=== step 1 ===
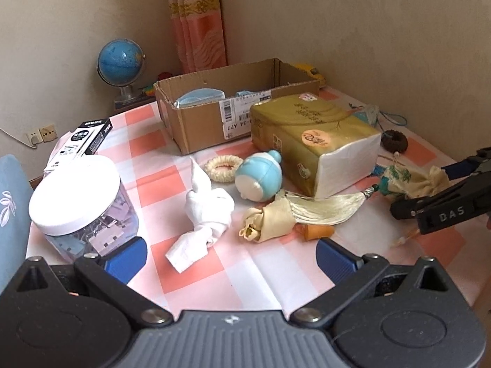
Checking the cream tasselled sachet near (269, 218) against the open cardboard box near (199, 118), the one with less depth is the cream tasselled sachet.
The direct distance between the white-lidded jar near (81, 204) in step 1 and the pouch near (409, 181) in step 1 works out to 12 inches.
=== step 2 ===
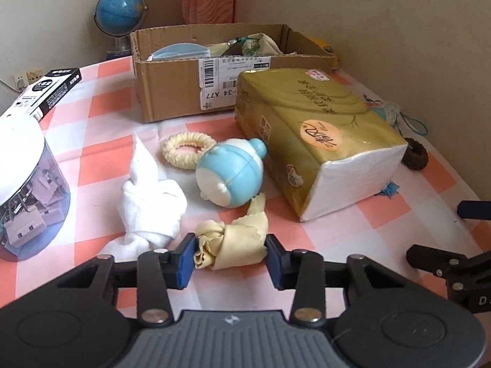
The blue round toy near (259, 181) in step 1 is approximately 2 inches in width.
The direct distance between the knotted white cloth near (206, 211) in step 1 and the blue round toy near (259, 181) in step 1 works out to 2 inches.
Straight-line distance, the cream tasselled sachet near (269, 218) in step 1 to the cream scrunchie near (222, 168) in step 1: 5 inches.
